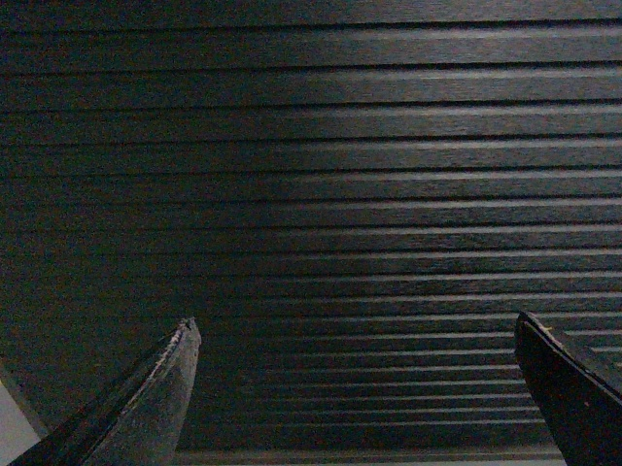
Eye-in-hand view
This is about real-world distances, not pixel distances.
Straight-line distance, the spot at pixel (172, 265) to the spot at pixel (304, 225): 4 inches.
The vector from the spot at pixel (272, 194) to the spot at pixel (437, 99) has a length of 5 inches.
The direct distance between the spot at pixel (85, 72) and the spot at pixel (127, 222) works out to 4 inches.
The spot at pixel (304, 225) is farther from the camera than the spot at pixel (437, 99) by 2 inches.
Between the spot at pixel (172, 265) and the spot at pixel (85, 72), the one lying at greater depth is the spot at pixel (172, 265).
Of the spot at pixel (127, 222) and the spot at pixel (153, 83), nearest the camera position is the spot at pixel (153, 83).
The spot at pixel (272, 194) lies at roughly 11 inches from the camera.
